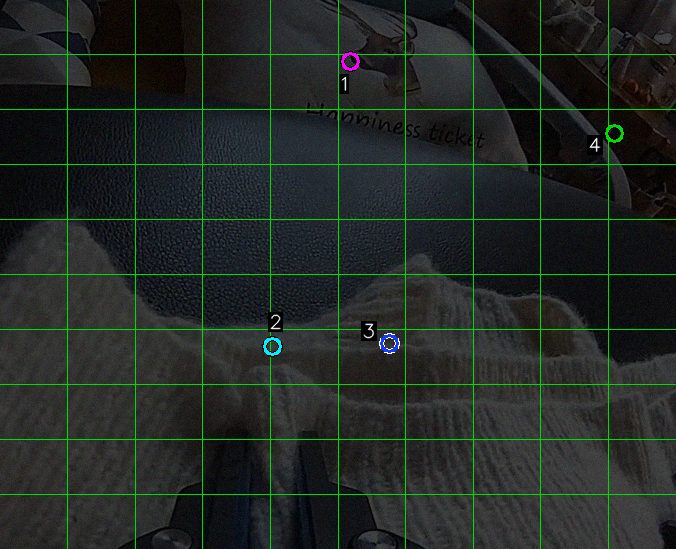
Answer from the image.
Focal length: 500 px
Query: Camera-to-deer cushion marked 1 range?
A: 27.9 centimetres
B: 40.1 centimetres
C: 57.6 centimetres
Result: C
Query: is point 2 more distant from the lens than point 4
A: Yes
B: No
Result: B
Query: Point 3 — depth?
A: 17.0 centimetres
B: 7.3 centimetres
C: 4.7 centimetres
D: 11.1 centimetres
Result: A
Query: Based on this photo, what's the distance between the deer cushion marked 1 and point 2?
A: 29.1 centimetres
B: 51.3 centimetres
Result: B
